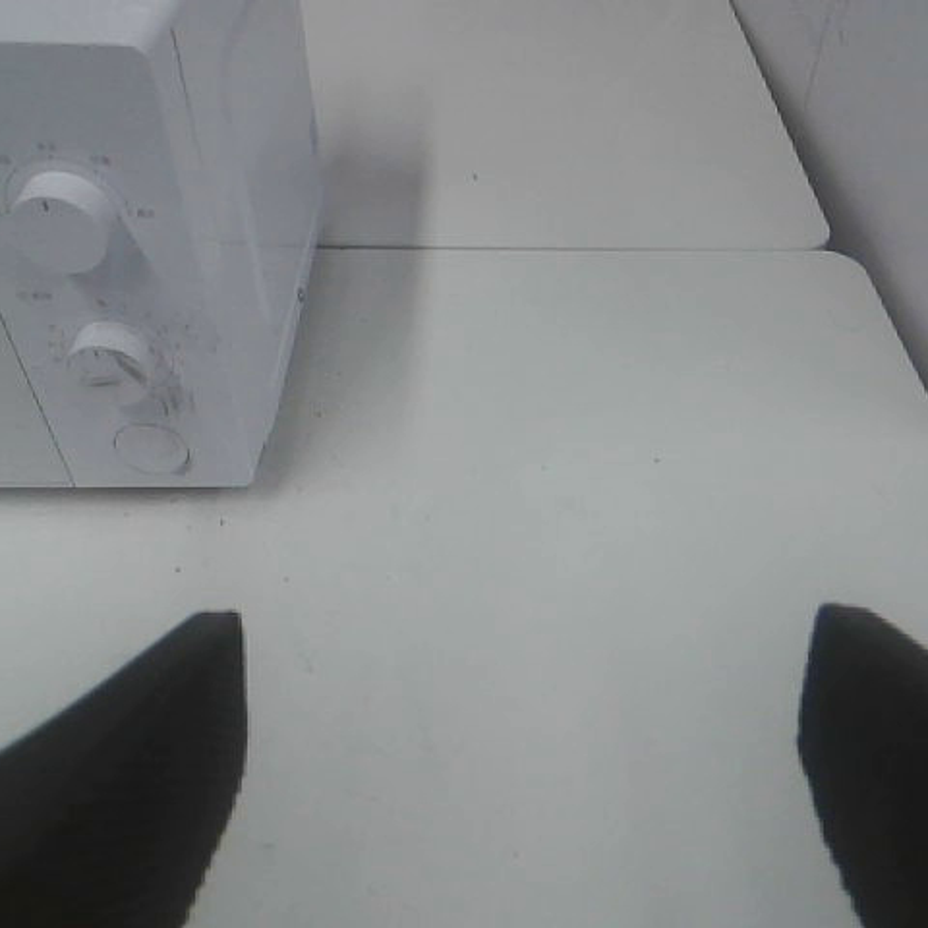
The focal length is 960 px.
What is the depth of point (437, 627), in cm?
46.9
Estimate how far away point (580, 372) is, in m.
0.608
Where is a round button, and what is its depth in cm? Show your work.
Location: (64, 221)
Edges: (41, 265), (84, 178)
Span in pixels = sqrt((84 - 41)^2 + (265 - 178)^2) = 97 px
True span ≈ 4.0 cm
Depth = focal length * true span / span in pixels = 960 * 4.0 / 97 = 39.6 cm
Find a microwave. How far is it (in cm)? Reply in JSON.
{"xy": [115, 153], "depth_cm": 37.9}
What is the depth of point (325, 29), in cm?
95.6
